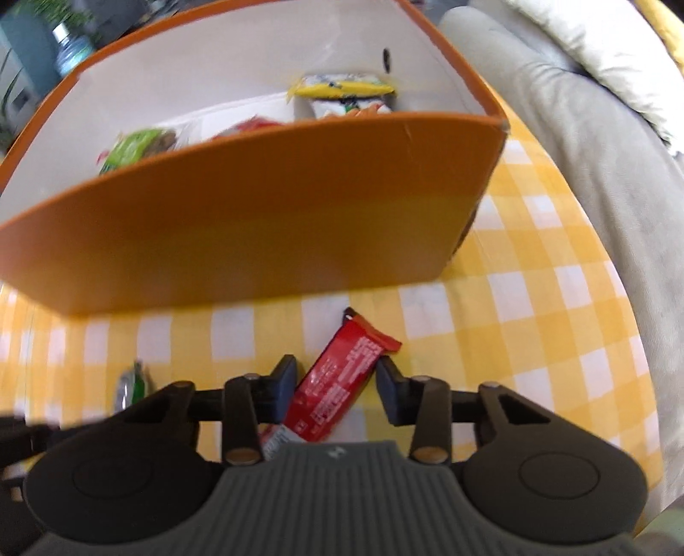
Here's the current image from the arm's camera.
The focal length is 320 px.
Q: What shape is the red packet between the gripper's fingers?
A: It is long and narrow, like a stick or bar.
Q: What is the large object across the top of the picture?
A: It is an open orange-brown box with a pale inside, holding some small packets.
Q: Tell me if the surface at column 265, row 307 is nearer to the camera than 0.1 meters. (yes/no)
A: no
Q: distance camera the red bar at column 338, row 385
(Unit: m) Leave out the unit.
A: 0.131
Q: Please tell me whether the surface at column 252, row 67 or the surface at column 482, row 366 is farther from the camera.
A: surface at column 252, row 67
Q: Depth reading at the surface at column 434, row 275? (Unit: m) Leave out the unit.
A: 0.161
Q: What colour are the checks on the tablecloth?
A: Yellow and white
